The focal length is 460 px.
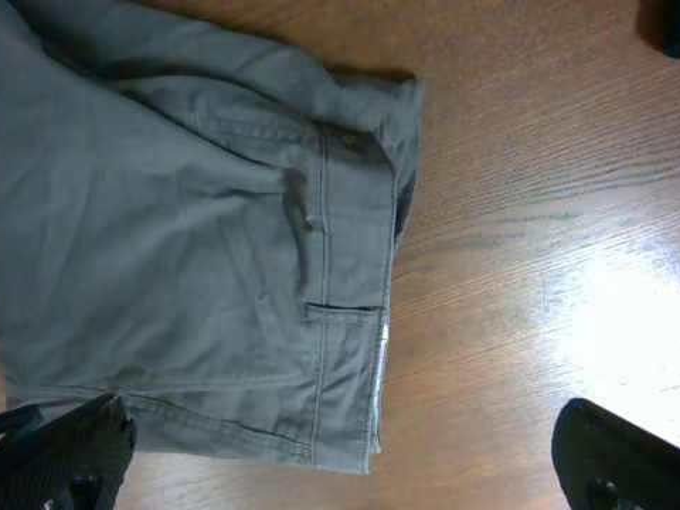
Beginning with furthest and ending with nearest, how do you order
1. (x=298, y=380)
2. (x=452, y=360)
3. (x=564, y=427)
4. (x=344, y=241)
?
(x=452, y=360) > (x=298, y=380) > (x=344, y=241) > (x=564, y=427)

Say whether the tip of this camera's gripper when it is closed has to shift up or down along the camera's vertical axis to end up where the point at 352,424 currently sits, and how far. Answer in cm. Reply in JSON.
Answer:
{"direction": "down", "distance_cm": 7.3}

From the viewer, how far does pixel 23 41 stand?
0.731 feet

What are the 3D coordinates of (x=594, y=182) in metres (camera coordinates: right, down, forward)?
(0.157, -0.045, 0.282)

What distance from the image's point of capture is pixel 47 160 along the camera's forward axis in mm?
246

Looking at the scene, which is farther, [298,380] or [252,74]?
[298,380]

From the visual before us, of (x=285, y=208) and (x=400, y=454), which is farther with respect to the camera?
(x=400, y=454)

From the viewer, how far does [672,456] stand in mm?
67

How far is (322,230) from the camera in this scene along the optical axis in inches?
9.64

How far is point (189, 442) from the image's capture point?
320 millimetres

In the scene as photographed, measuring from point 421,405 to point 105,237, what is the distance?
0.24 m

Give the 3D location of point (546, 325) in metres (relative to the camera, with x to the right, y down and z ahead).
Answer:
(0.142, 0.048, 0.316)

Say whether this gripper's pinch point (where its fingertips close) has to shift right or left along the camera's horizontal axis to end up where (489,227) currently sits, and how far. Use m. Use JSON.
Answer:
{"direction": "right", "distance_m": 0.096}

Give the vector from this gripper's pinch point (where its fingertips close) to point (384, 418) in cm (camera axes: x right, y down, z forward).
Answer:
(3.4, 9.0, 25.4)

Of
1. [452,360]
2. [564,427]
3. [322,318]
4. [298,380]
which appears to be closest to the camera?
[564,427]

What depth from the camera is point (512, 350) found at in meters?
0.32

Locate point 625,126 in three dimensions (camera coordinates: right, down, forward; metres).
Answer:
(0.170, -0.076, 0.270)

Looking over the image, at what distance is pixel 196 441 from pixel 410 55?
0.939 feet

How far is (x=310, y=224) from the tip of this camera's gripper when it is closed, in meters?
0.16

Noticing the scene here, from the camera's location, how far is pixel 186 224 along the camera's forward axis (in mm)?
256

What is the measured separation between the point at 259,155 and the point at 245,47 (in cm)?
6.2

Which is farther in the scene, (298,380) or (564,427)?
(298,380)

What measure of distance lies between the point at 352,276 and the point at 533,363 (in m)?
0.16

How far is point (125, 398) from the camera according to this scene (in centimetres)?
31.5

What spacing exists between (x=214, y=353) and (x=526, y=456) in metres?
0.25

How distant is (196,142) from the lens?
239 millimetres

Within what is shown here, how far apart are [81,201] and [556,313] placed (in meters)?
0.30
